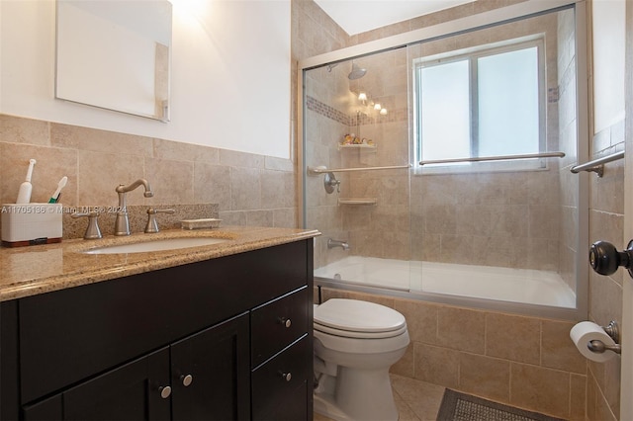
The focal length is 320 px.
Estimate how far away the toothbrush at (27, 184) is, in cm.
91.8
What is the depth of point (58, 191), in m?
0.990
